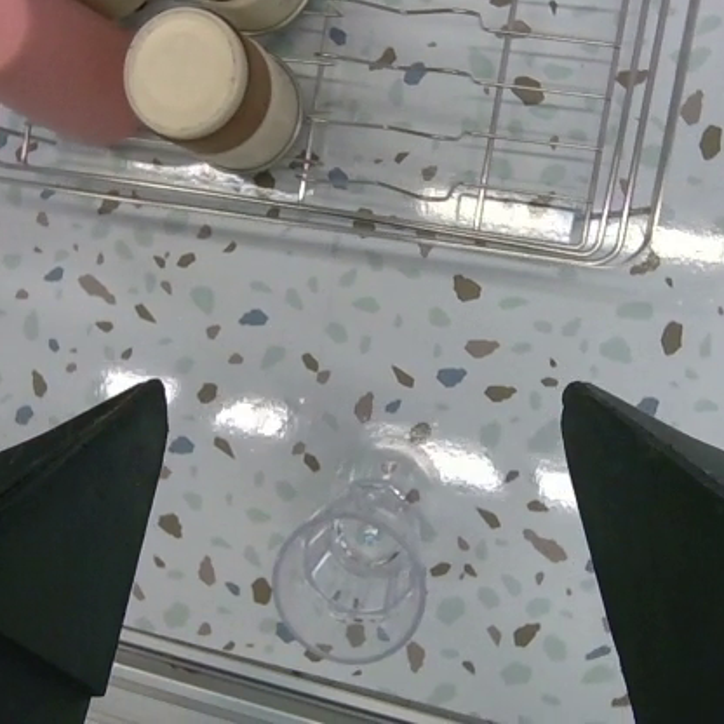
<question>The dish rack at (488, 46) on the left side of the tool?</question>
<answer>No</answer>
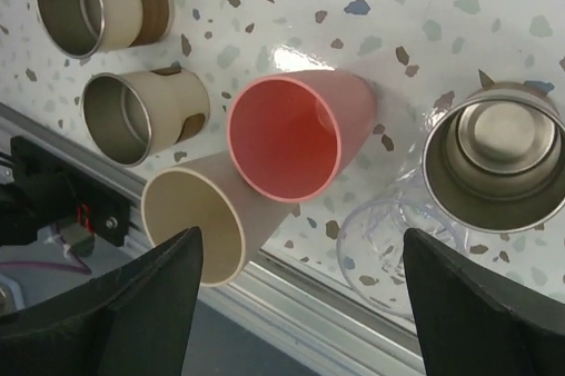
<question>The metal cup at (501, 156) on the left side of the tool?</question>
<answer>No</answer>
